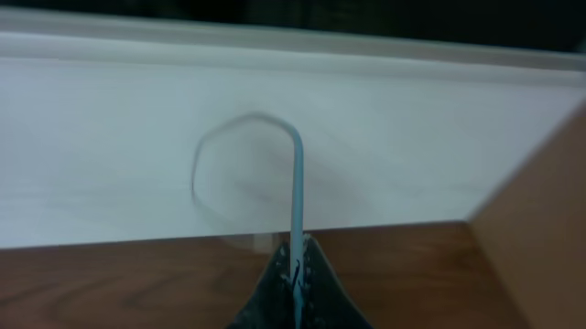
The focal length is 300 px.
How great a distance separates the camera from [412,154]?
492 millimetres

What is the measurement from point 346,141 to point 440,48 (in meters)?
0.170

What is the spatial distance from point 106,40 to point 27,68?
0.084 metres

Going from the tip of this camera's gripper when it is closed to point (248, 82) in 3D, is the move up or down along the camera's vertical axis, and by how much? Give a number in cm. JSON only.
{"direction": "up", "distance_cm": 12.7}

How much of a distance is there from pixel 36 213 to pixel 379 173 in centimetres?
53.6

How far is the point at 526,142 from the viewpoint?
1.688ft

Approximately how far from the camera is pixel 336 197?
0.542m

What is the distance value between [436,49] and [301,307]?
0.403 metres

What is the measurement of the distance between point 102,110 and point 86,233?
0.270 m

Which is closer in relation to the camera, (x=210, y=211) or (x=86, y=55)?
(x=86, y=55)

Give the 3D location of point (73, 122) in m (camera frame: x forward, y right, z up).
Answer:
(0.334, -0.246, 0.047)

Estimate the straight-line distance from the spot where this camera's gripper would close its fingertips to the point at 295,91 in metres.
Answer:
0.293

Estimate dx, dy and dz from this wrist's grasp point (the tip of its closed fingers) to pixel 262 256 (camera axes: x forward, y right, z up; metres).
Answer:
(0.464, -0.052, -0.141)

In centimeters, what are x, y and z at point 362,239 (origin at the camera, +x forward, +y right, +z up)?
(61.3, 14.8, -15.9)

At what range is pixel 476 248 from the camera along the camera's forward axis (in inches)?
25.09

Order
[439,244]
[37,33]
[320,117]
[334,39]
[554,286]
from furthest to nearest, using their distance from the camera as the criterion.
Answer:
[439,244] > [554,286] > [320,117] > [334,39] > [37,33]

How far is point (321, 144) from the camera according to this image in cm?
43.6

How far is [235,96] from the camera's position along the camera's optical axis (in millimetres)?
351

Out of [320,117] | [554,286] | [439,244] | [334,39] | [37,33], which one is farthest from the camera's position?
[439,244]

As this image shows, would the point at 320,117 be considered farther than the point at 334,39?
Yes

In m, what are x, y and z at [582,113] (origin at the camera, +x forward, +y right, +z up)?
(0.450, 0.447, 0.076)

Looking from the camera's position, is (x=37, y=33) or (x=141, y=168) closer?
(x=37, y=33)

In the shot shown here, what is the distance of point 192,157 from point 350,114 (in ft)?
0.732

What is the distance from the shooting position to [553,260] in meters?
0.499

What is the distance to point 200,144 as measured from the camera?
39.4 cm

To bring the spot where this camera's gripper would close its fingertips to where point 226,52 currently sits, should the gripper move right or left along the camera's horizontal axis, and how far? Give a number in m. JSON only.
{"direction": "left", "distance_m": 0.067}

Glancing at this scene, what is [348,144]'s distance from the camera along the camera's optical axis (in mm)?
446
